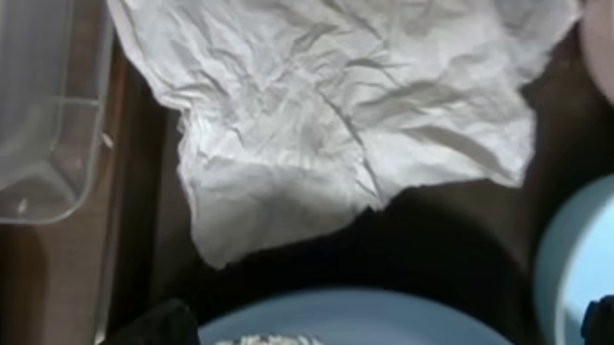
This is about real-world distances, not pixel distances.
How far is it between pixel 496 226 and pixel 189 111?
0.465 ft

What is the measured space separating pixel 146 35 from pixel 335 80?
70mm

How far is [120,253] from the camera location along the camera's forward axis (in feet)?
0.784

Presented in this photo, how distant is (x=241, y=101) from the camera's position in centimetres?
21.8

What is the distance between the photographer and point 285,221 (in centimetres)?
23.6

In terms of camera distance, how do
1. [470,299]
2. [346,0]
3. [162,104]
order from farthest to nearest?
[470,299] → [162,104] → [346,0]

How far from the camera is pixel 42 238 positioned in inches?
9.27

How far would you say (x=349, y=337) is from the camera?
24.2 centimetres

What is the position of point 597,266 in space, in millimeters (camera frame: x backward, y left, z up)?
(-252, -136, -45)

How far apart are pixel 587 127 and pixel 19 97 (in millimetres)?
237

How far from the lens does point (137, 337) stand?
0.271ft

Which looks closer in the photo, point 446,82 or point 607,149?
point 446,82

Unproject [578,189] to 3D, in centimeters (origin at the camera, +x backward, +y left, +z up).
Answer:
(-25.1, -12.7, -0.9)

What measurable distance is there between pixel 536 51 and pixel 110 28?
0.175 m

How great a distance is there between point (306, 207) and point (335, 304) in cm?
4.1

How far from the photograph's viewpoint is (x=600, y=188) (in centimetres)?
22.2

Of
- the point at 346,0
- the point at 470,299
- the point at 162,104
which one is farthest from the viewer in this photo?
the point at 470,299

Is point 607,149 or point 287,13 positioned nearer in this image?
point 287,13

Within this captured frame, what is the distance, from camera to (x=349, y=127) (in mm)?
223

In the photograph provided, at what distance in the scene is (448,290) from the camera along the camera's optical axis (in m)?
0.252

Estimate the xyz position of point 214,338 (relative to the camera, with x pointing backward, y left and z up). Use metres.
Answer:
(-0.220, 0.033, -0.061)

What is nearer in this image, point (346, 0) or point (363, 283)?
point (346, 0)

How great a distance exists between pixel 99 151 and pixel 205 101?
4.7 cm
